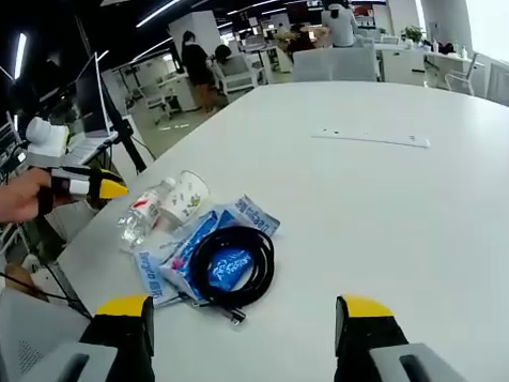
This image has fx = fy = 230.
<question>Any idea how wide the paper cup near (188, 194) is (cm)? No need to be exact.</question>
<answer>5 cm.</answer>
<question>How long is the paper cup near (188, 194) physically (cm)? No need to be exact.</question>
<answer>9 cm.</answer>
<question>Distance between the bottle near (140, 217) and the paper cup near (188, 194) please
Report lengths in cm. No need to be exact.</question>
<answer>10 cm.</answer>
